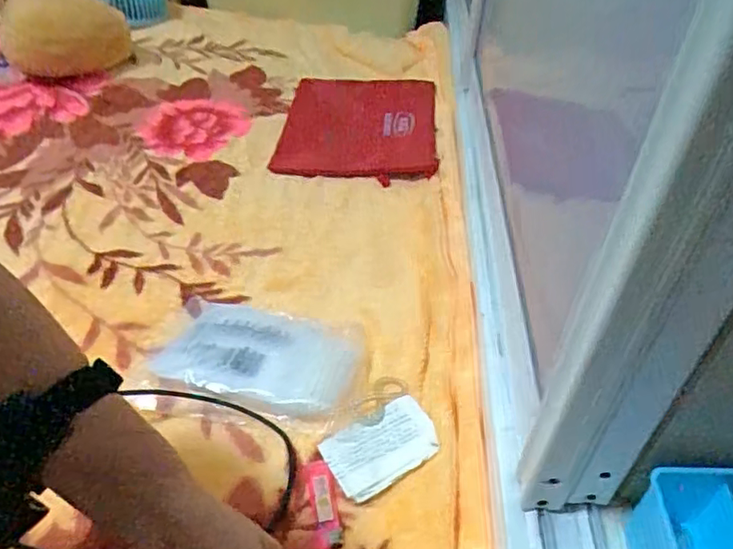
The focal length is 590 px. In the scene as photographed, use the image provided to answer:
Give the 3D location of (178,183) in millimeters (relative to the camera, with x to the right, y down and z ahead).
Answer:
(-263, -126, 871)

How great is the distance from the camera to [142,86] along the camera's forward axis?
1.08 meters

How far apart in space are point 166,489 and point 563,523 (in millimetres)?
287

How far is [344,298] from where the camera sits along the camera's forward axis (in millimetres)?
704

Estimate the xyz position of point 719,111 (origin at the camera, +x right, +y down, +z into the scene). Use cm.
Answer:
(14.0, -6.5, 22.4)

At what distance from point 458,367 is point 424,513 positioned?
0.16m

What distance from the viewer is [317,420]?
54.9cm

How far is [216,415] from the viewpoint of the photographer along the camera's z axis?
55.7 cm

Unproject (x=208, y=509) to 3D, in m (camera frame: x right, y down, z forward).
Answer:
(-0.093, 0.139, 0.346)

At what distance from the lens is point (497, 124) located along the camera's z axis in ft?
3.65

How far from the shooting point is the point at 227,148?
93.7 centimetres

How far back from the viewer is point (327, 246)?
777 mm

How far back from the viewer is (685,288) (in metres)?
0.29

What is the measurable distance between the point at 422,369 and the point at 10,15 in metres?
1.13

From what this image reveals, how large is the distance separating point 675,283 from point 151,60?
3.626 feet

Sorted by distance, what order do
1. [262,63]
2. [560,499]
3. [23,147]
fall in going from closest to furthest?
[560,499] < [23,147] < [262,63]

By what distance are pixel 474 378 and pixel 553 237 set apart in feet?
1.40

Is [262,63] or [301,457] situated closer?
[301,457]

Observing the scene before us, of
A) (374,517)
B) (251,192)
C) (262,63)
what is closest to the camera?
(374,517)

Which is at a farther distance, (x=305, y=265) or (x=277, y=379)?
(x=305, y=265)

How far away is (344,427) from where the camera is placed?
0.54m

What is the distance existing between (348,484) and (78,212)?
21.26 inches

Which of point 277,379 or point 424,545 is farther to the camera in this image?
point 277,379
